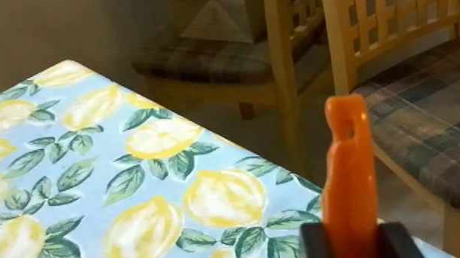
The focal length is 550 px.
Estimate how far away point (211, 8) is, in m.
1.356
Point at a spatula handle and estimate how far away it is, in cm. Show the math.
Position in the image: (350, 219)
Edges: (323, 224), (378, 221)
Size in the image = sqrt((378 - 323)**2 + (224 - 221)**2) = 55 px
Actual size ~ 1.6 cm
Depth = focal length * actual size / size in the image = 550 * 1.6 / 55 = 16.0 cm
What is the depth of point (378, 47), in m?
1.178
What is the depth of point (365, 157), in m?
0.162
